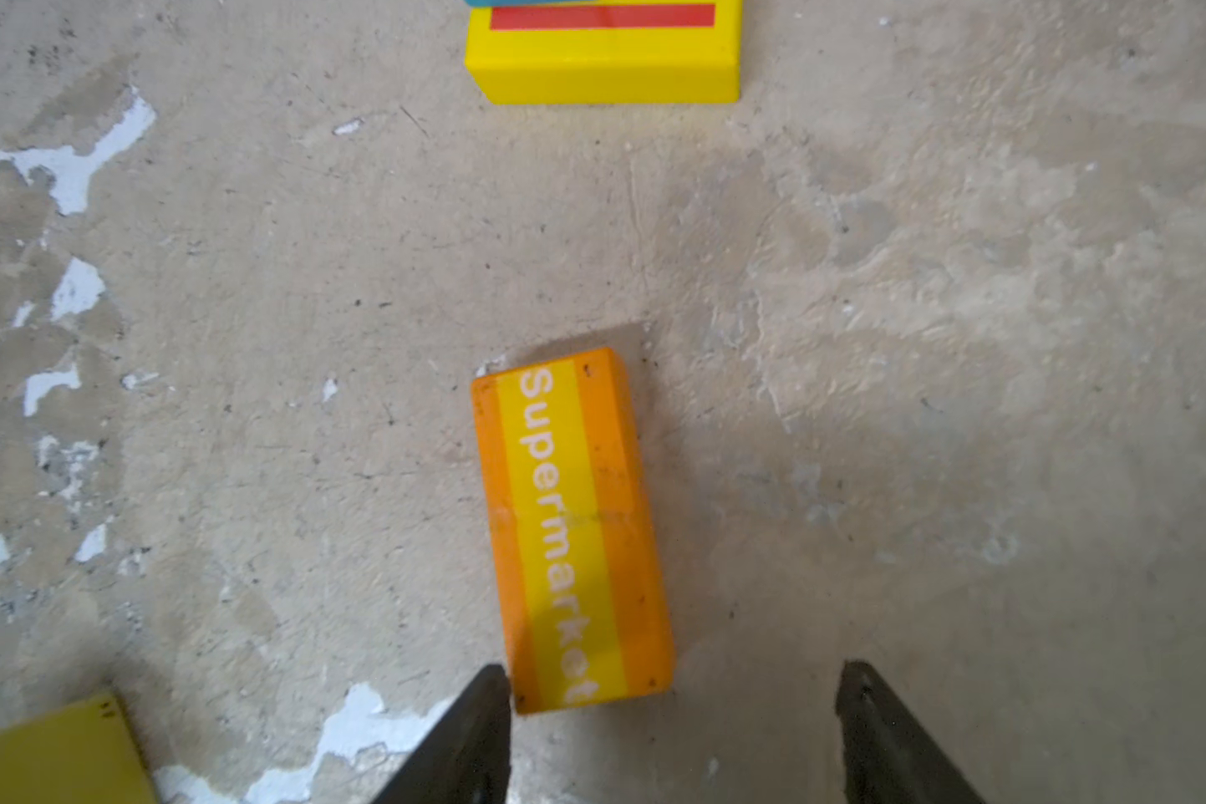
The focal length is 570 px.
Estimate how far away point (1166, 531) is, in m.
0.10
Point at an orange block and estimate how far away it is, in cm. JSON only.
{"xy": [559, 455], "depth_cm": 10.5}
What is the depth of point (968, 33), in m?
0.12
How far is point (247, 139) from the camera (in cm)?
14.0
